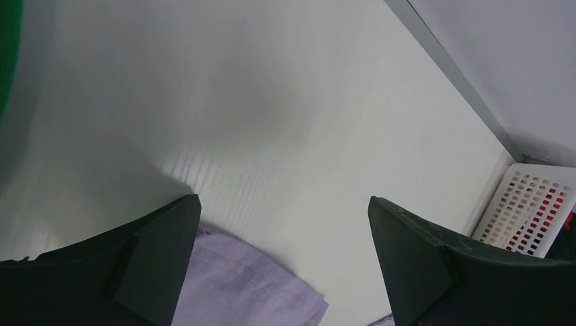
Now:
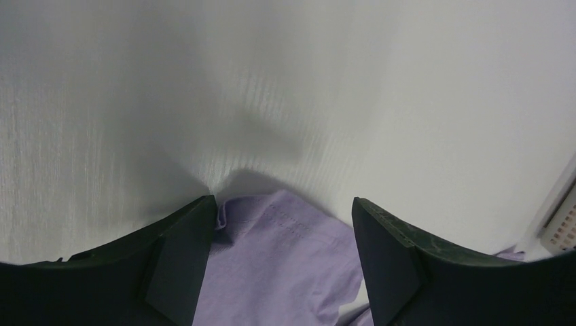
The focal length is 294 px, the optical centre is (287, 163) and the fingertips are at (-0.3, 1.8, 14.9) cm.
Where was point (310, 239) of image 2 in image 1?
[277, 297]
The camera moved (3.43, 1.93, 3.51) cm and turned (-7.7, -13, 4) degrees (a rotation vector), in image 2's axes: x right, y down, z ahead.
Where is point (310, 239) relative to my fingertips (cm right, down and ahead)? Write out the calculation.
Same point in image 1: (277, 297)
Lens distortion: small
Corrected for the turn = (277, 297) rotated by (7.7, 13, -4) degrees = (351, 252)
Parallax in x = 351 - 310 = 41 px
Pixels from centre = 351 - 287 = 64 px
Depth = (focal length * move right - pixels from centre * move ahead) / parallax = (294 * 3.43 - 64 * 3.51) / 41 = (1008.42 - 224.64) / 41 = 783.78 / 41 = 19.1 cm
Right of the camera = (x - centre x) * depth / focal length = (310 - 287) * 19.1 / 294 = 1.5 cm
Down from the camera = (y - centre y) * depth / focal length = (239 - 163) * 19.1 / 294 = 4.9 cm
From the fingertips = (right, down, depth) - fingertips = (1.5, 4.9, 19.1) - (-0.3, 1.8, 14.9) = (1.8, 3.1, 4.2) cm
Would the fingertips close on that exact spot? no
